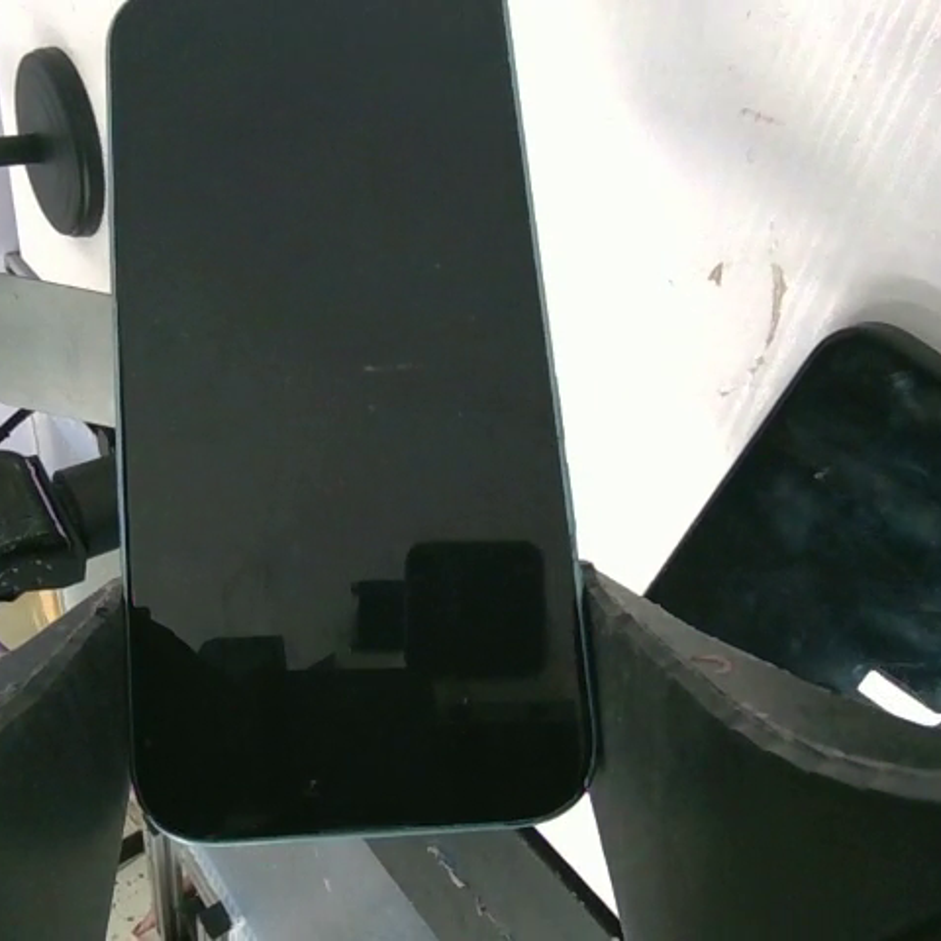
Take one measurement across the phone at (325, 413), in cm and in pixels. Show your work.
Real span ~ 6.5 cm
Edges: (119, 423), (556, 403)
Apparent span = sqrt((556 - 119)**2 + (423 - 403)**2) = 437 px
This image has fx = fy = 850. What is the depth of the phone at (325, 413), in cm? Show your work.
Depth = focal length * real span / apparent span = 850 * 6.5 / 437 = 12.6 cm
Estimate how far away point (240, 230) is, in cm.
12.8
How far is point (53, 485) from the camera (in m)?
0.560
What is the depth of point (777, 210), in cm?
18.9
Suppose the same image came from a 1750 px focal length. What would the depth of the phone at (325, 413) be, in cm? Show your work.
Depth = focal length * real span / apparent span = 1750 * 6.5 / 437 = 26.0 cm
